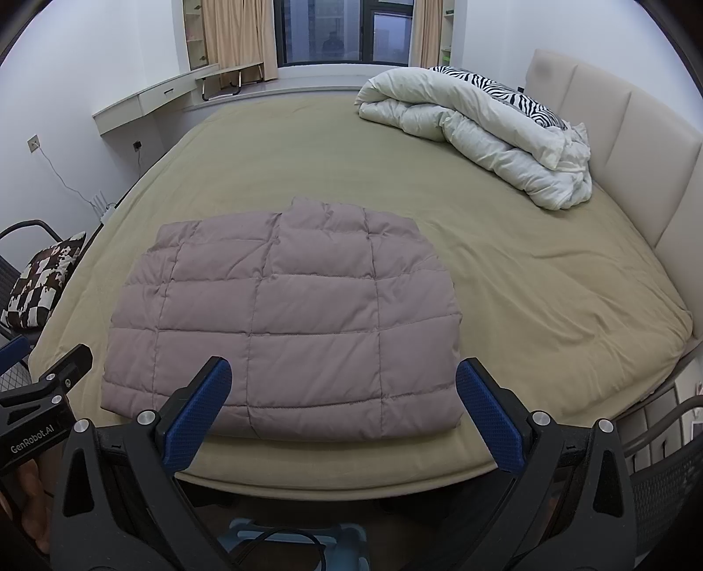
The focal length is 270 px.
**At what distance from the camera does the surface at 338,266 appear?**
32.2 cm.

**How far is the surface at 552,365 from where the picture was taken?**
30.1 cm.

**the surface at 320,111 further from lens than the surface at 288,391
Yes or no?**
Yes.

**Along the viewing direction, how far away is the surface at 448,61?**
186.3 cm.

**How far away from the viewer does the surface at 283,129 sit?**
92.6 cm.

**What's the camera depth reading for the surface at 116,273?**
42.7 cm.

